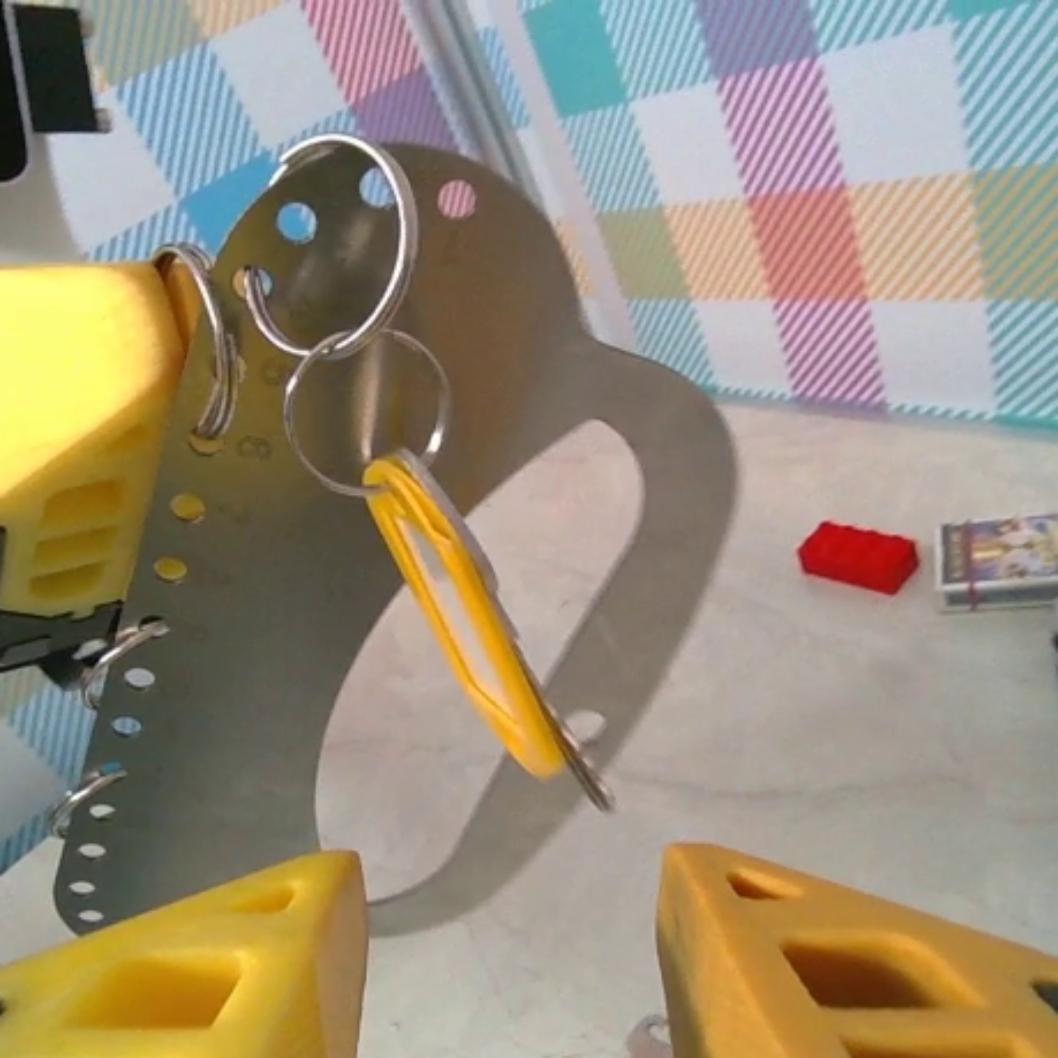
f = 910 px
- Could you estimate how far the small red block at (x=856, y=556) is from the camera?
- 21.6 inches
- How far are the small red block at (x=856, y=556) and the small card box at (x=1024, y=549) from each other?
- 3.5 inches
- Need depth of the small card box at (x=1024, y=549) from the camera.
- 19.5 inches
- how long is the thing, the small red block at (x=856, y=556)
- 2.7 inches
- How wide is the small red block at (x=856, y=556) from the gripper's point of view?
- 1.4 inches
